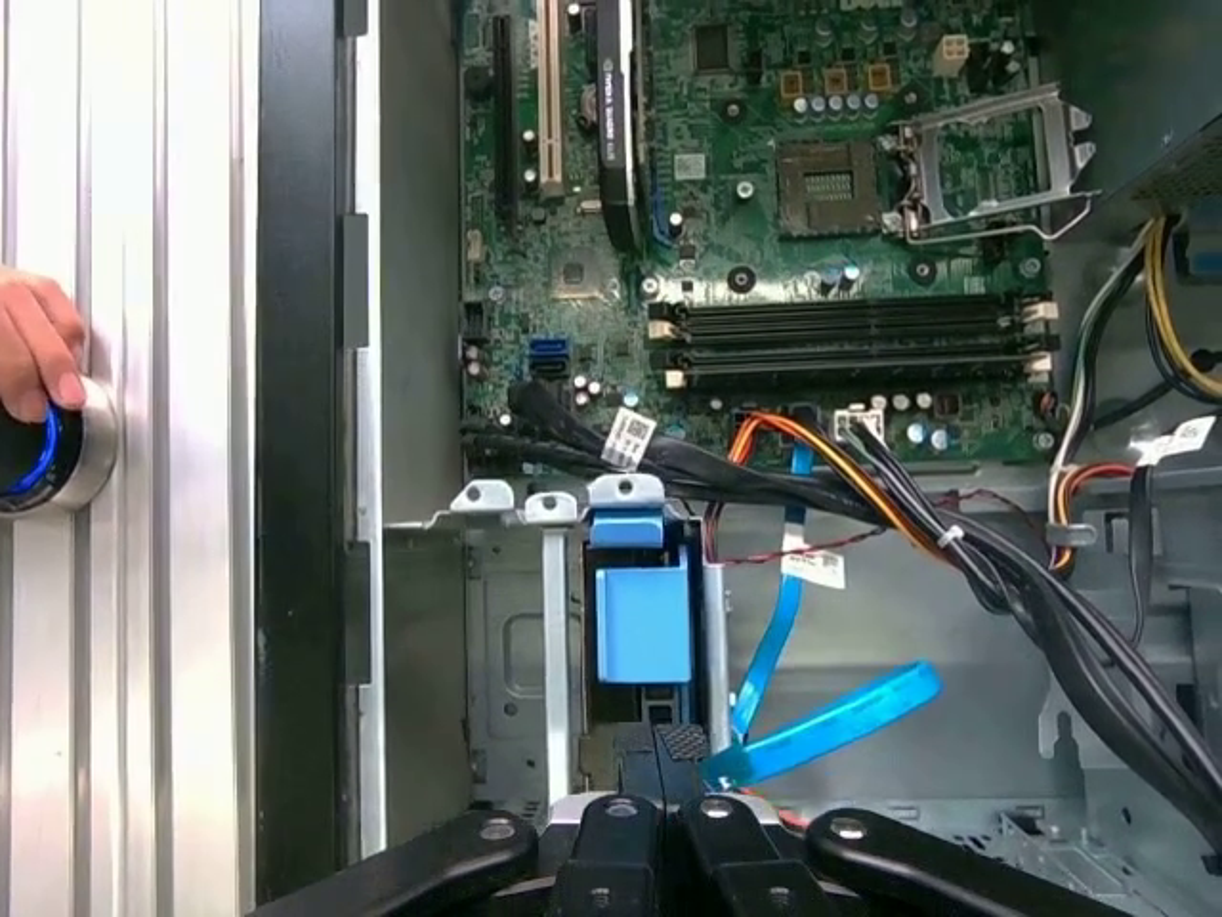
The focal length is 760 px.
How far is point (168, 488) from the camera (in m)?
0.36
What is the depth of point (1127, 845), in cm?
27.3
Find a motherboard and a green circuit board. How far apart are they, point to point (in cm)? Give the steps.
Motherboard: pixel (732, 214), depth ≈ 32.2 cm
Green circuit board: pixel (728, 65), depth ≈ 32.7 cm
Offset across the image ≈ 6.7 cm
Depth offset = 32.7 - 32.2 = 0.5 cm
Total distance = √(offset across the image² + depth offset²) = √(6.7² + 0.5²) = 6.7 cm
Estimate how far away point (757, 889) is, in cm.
8.9
